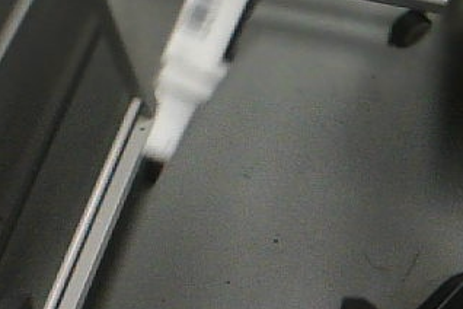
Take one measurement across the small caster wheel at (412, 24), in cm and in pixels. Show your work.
True size ≈ 7.2 cm
Edges: (393, 44), (424, 13)
Size in the image = √((424 − 393)² + (44 − 13)²) = 44 px
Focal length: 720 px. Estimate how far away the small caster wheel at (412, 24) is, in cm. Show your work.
Depth = focal length × true size / size in the image = 720 × 7.2 / 44 = 117.8 cm
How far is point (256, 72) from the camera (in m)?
1.208
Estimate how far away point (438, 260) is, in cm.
102.8
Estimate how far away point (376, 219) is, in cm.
106.7
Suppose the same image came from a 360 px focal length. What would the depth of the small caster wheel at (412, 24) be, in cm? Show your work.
Depth = focal length × true size / size in the image = 360 × 7.2 / 44 = 58.9 cm
